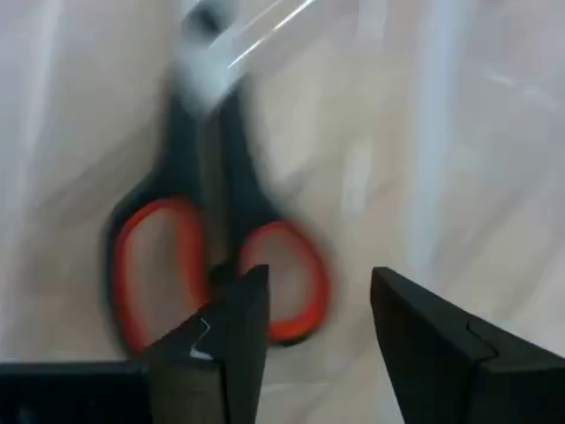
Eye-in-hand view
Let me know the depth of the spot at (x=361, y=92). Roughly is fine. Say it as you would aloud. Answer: one hundred fifty-five millimetres
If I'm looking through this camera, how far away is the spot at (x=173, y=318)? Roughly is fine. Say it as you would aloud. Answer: one hundred twenty-three millimetres
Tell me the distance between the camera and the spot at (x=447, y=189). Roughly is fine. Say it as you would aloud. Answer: one hundred seventy-two millimetres
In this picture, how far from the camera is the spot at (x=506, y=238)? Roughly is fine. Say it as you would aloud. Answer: one hundred eighty-seven millimetres
